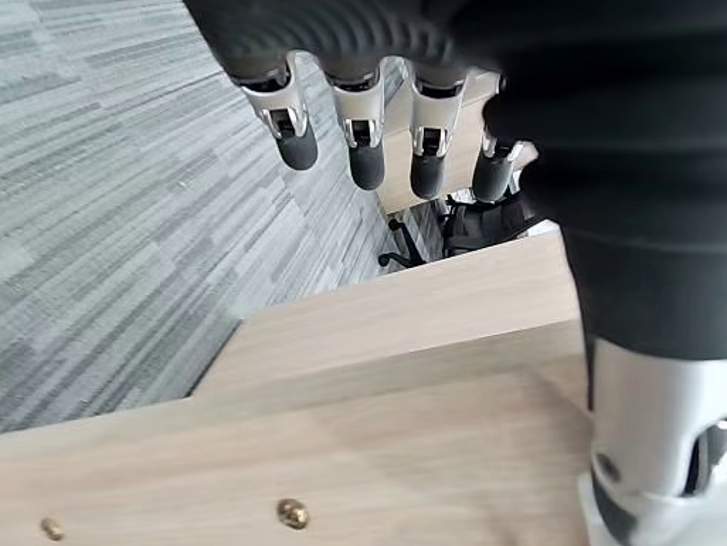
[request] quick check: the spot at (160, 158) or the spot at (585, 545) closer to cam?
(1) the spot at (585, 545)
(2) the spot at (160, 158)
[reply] (1)
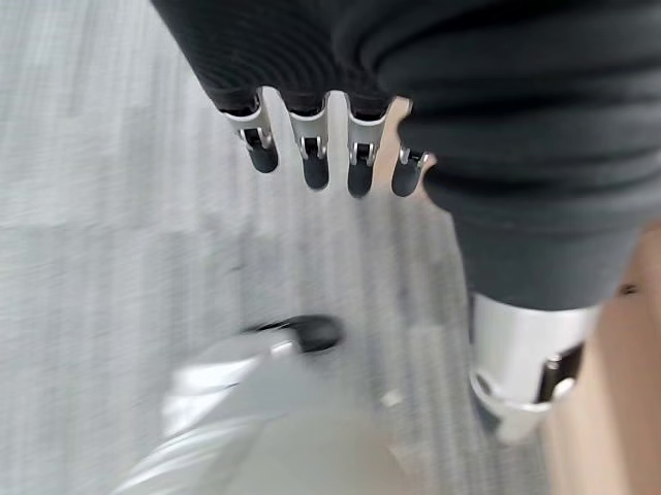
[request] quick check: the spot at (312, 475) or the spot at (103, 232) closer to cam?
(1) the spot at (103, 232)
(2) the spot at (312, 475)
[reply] (2)
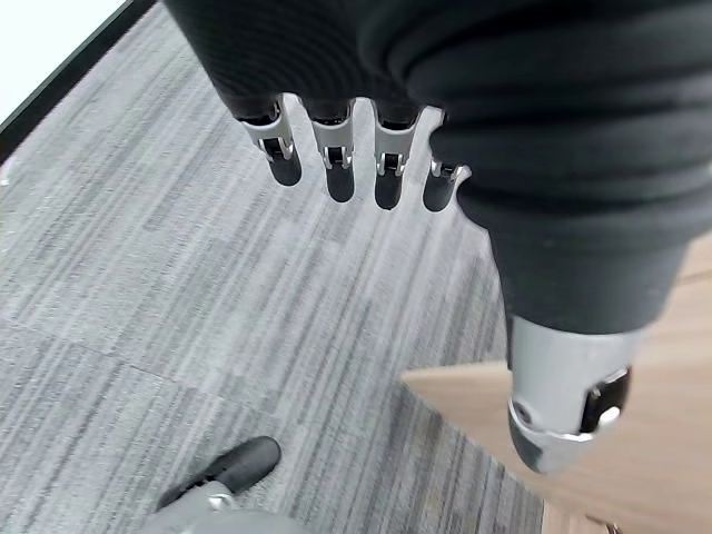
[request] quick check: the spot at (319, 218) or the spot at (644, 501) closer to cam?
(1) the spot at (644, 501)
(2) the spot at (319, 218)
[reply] (1)
